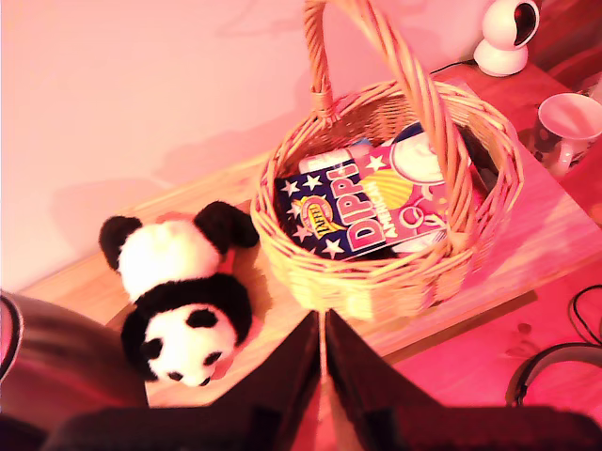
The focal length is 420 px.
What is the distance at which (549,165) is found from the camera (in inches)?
23.22

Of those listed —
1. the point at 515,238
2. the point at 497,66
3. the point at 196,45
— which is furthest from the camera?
the point at 497,66

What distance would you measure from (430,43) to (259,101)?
31.0cm

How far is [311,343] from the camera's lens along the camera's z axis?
10.7 cm

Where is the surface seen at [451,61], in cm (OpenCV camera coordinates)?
(24.4, -30.3, 74.9)

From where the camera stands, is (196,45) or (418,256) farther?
(196,45)

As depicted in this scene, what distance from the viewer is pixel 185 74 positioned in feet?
1.70

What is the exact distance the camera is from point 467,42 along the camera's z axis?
737 mm

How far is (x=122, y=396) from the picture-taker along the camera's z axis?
1.545ft

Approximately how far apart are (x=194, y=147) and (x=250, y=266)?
0.25 m

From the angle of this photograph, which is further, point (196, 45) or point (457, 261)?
point (196, 45)

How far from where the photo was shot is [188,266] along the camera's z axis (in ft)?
1.26

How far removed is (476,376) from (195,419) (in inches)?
19.56

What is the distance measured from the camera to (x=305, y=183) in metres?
0.36

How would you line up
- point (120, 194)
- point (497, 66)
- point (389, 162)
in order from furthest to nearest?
1. point (497, 66)
2. point (120, 194)
3. point (389, 162)

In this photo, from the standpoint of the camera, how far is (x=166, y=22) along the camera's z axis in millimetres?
464

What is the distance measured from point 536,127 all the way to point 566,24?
369 millimetres

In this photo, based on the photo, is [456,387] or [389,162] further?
[456,387]

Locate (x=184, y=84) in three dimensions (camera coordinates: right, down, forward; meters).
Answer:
(-0.156, -0.185, 0.526)

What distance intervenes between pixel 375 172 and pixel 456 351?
268mm

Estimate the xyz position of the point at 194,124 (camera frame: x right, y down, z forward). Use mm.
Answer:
(-159, -148, 576)

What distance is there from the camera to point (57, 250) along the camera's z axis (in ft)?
2.03

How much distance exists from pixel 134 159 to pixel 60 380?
0.963ft
